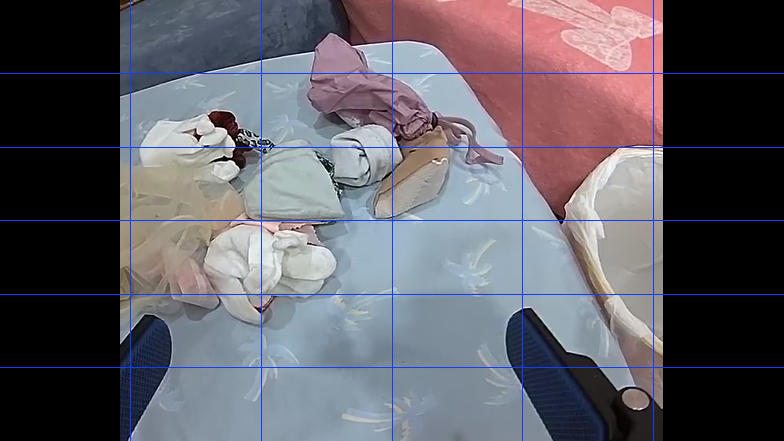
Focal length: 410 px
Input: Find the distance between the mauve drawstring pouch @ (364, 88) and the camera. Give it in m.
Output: 0.362 m
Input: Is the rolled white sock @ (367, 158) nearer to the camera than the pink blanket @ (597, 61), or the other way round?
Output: the rolled white sock
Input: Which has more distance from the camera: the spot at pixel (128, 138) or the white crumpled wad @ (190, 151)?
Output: the spot at pixel (128, 138)
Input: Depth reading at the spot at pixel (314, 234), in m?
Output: 0.323 m
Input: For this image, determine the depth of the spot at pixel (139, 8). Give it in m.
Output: 0.759 m
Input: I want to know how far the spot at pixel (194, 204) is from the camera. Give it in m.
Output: 0.312 m
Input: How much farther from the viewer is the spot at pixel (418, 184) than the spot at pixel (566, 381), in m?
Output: 0.249 m
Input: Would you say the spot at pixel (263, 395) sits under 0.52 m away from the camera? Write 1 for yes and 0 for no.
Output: 1
